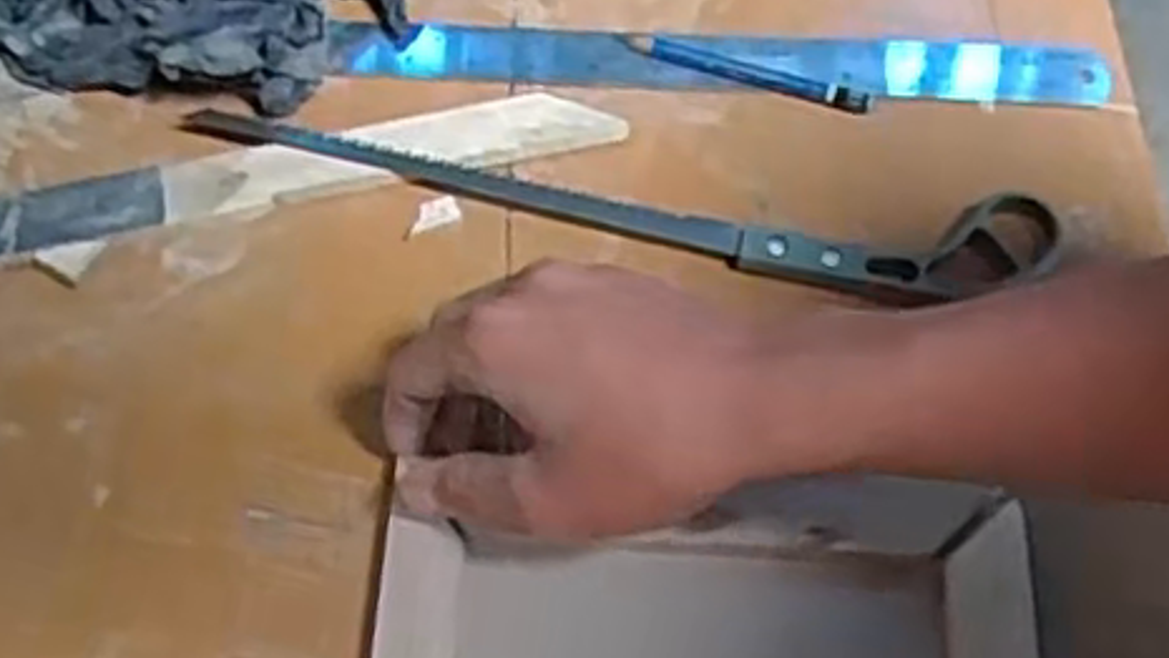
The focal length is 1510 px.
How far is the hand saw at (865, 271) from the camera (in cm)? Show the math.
Edge pixels: (185, 126), (1056, 223)
Physical span ≈ 33.2 cm
Span in pixels = √((1056 - 185)² + (223 - 126)²) = 876 px
Depth = focal length × physical span / span in pixels = 1510 × 33.2 / 876 = 57.2 cm
